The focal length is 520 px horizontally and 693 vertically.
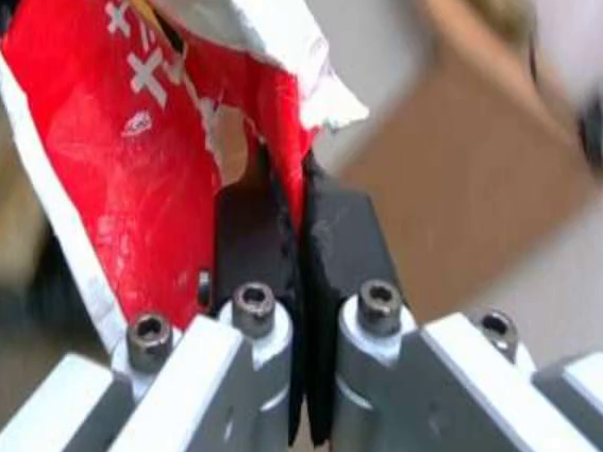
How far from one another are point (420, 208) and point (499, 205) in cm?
8.7

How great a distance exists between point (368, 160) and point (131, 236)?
352mm

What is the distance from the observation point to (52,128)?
15.1 cm

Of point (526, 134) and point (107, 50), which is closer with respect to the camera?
point (107, 50)

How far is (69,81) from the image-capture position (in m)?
0.152

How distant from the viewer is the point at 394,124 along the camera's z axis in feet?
1.488

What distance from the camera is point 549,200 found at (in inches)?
22.43

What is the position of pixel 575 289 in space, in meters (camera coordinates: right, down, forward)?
(0.297, 0.051, 0.613)

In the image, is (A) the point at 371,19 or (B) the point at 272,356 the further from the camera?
(A) the point at 371,19

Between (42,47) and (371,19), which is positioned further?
(371,19)

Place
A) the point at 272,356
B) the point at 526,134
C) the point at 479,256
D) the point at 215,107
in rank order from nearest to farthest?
the point at 272,356, the point at 215,107, the point at 526,134, the point at 479,256

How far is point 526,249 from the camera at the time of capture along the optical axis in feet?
2.065

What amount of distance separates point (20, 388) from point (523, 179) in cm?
52.1

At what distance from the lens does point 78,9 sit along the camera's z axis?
0.497 feet

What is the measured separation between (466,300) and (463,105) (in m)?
0.276

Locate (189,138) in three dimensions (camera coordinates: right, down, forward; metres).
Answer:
(-0.034, -0.020, 0.152)

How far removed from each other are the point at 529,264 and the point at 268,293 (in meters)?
0.616

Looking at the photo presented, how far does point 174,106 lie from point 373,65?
0.361 meters

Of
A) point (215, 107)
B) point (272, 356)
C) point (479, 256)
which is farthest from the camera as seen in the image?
point (479, 256)

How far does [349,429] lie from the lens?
0.102 meters

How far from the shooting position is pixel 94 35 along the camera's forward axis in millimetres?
152

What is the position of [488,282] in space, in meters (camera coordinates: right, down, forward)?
(0.222, 0.049, 0.661)

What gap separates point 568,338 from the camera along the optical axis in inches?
24.06
